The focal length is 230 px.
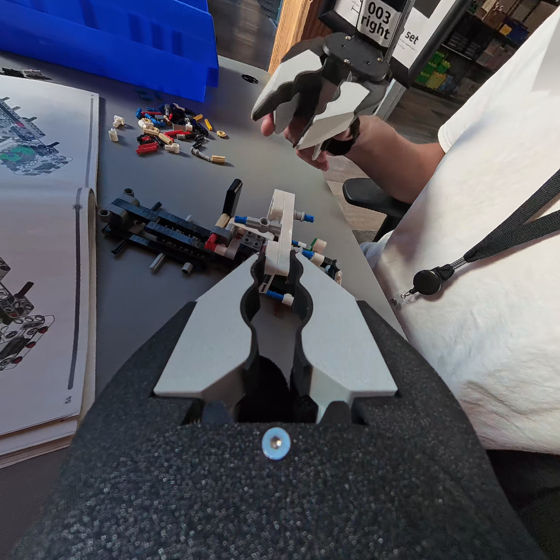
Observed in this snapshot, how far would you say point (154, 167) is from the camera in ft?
0.860

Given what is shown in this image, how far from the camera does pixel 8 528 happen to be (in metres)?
0.109

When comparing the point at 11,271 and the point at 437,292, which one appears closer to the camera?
the point at 11,271

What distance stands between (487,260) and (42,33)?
1.837 feet

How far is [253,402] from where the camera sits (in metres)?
0.168

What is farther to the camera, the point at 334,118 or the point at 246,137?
the point at 246,137

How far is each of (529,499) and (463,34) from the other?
20.927ft

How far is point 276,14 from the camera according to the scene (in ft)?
12.841

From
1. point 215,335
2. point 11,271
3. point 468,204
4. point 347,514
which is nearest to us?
point 347,514

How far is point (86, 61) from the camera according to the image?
11.98 inches

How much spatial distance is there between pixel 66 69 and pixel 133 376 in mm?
450

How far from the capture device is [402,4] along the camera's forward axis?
203mm

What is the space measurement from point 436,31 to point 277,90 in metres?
0.486

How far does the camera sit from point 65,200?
0.593ft

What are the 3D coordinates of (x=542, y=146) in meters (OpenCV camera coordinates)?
(0.241, -0.123, 0.216)

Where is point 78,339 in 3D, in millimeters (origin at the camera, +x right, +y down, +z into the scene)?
(-131, 39, 153)

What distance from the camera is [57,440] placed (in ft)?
0.419
